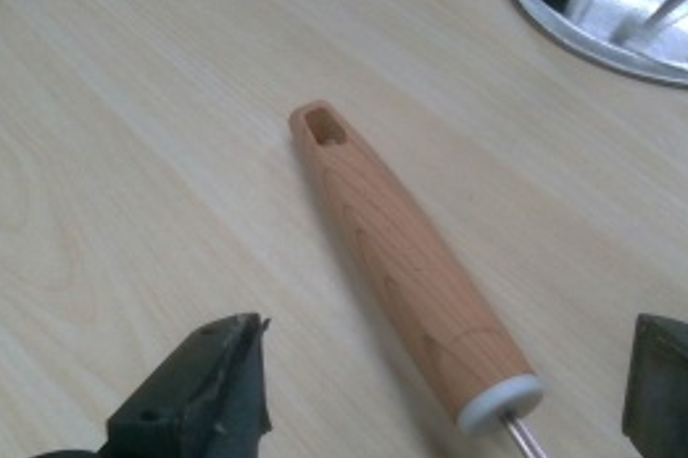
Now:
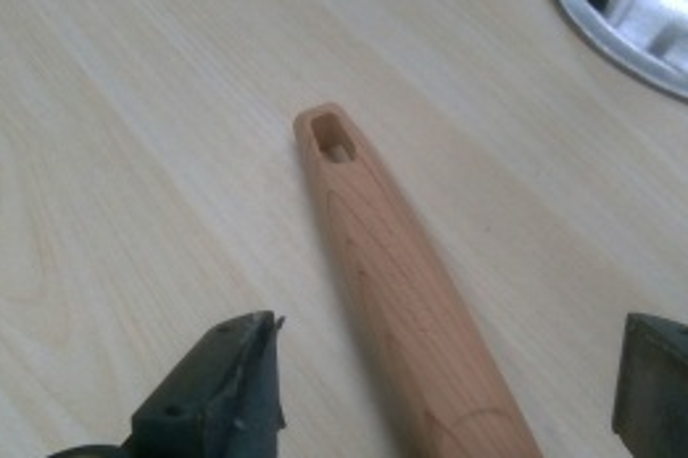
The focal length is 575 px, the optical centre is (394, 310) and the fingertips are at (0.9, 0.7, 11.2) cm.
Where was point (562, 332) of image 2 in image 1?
[545, 281]
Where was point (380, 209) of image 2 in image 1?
[373, 178]
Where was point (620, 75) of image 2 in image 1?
[581, 61]
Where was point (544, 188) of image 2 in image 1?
[518, 160]
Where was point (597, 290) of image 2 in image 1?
[574, 244]
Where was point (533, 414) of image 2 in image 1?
[522, 343]
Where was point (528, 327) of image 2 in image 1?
[513, 279]
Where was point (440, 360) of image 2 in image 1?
[434, 293]
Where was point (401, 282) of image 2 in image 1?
[396, 234]
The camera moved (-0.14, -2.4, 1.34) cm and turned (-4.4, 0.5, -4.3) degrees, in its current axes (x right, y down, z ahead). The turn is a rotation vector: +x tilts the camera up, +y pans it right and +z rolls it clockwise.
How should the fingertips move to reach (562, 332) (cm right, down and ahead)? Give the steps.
Same point in image 1: (545, 281)
Lens distortion: small
With the camera's turn undone = (545, 281) rotated by (4.4, -0.5, 4.3) degrees = (544, 248)
Disparity in y = 248 - 332 = -84 px
Pixels from centre = 248 - 310 = -62 px
Depth = (focal length · move down - pixels from centre · move ahead) / disparity = (575 · (-2.4) - (-62) · 1.34) / (-84) = (-1380 - (-83.08)) / (-84) = -1296.92 / (-84) = 15.4 cm
Right of the camera = (x - centre x) · depth / focal length = (562 - 394) · 15.4 / 575 = 4.5 cm
Down from the camera = (y - centre y) · depth / focal length = (332 - 310) · 15.4 / 575 = 0.6 cm
From the fingertips = (right, down, depth) - fingertips = (4.5, 0.6, 15.4) - (0.9, 0.7, 11.2) = (3.6, -0.1, 4.2) cm
Between the fingers? no
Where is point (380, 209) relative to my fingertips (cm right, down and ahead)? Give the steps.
Same point in image 1: (373, 178)
Lens distortion: small
With the camera's turn undone = (373, 178) rotated by (4.4, -0.5, 4.3) degrees = (379, 129)
Disparity in y = 129 - 209 = -80 px
Pixels from centre = 129 - 310 = -181 px
Depth = (focal length · move down - pixels from centre · move ahead) / disparity = (575 · (-2.4) - (-181) · 1.34) / (-80) = (-1380 - (-242.54)) / (-80) = -1137.46 / (-80) = 14.2 cm
Right of the camera = (x - centre x) · depth / focal length = (380 - 394) · 14.2 / 575 = -0.3 cm
Down from the camera = (y - centre y) · depth / focal length = (209 - 310) · 14.2 / 575 = -2.5 cm
From the fingertips = (right, down, depth) - fingertips = (-0.3, -2.5, 14.2) - (0.9, 0.7, 11.2) = (-1.2, -3.2, 3.0) cm
Between the fingers? no
